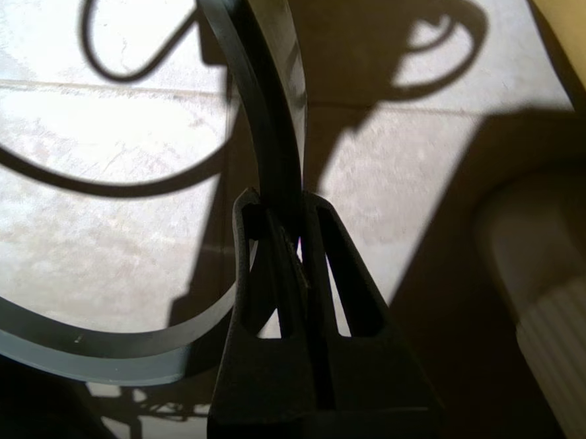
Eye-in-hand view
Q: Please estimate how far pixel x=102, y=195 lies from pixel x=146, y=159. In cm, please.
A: 5.1 cm
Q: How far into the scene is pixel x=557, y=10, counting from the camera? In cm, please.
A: 21.9 cm
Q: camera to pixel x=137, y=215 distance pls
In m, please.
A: 0.343 m
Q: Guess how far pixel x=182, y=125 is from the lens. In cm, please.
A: 29.2 cm
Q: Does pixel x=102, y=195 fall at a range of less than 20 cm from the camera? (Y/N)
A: N
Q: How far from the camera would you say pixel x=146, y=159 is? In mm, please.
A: 308 mm
